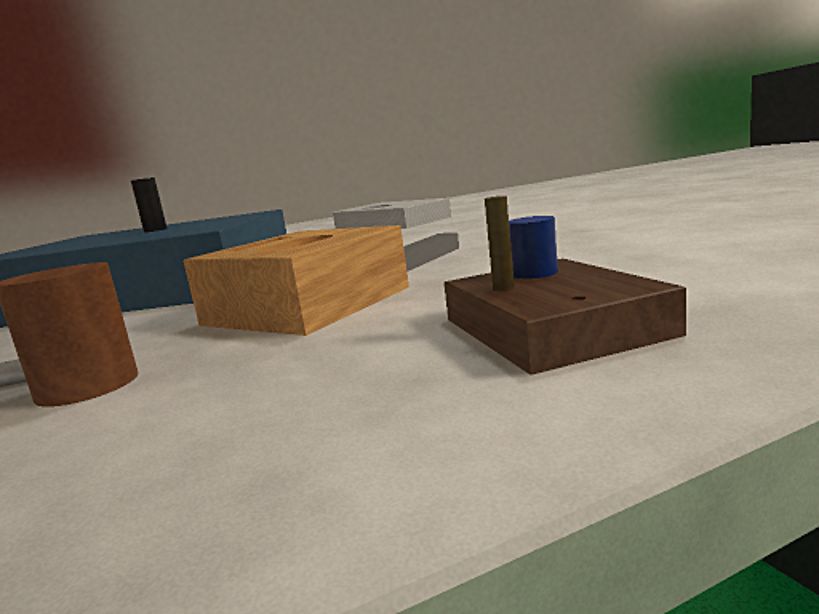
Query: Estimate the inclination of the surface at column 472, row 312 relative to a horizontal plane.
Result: 90 deg
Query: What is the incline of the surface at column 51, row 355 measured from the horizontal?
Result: 90 deg
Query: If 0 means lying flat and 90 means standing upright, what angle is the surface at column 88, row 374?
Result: 90 deg
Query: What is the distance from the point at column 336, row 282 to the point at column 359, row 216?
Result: 330 mm
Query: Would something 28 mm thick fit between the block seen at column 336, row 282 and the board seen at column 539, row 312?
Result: Yep
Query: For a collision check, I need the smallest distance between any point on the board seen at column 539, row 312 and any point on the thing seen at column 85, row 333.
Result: 112 mm
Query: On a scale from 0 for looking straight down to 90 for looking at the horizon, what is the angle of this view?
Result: 75 deg
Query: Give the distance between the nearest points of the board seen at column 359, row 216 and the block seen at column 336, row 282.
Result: 214 mm
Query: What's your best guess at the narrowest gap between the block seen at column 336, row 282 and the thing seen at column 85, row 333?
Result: 45 mm
